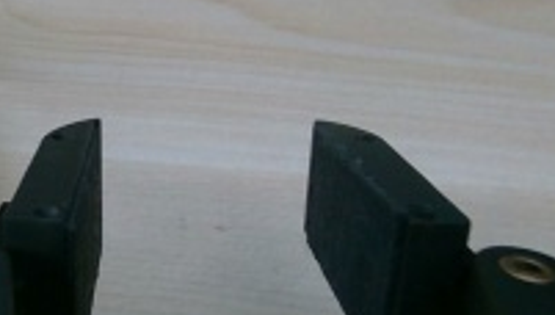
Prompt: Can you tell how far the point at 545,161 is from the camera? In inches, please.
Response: 6.9

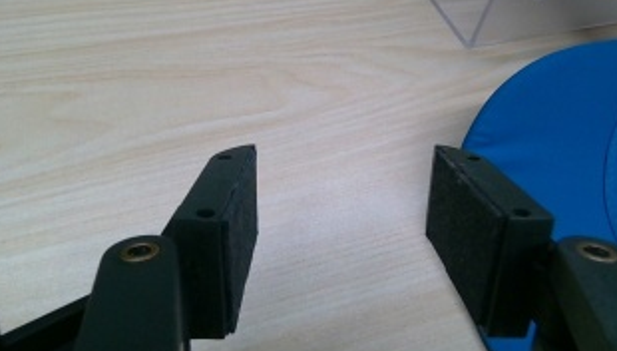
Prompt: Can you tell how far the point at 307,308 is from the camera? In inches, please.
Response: 5.8

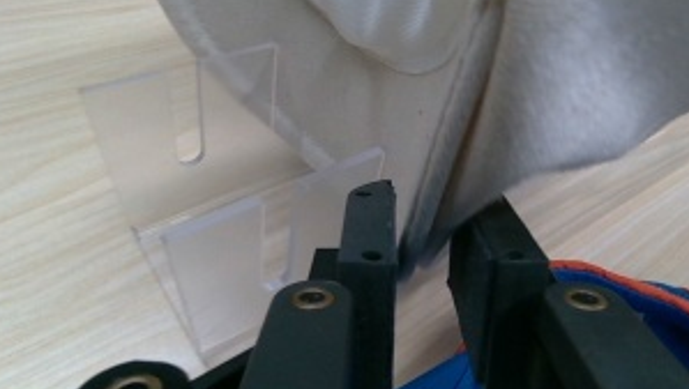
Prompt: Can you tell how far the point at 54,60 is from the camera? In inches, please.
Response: 11.0

